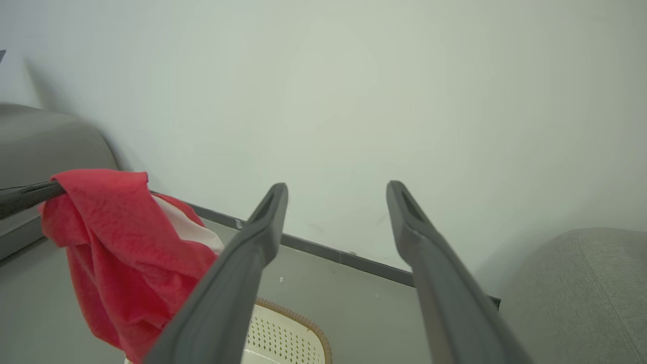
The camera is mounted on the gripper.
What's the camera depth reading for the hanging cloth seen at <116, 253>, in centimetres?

18.8

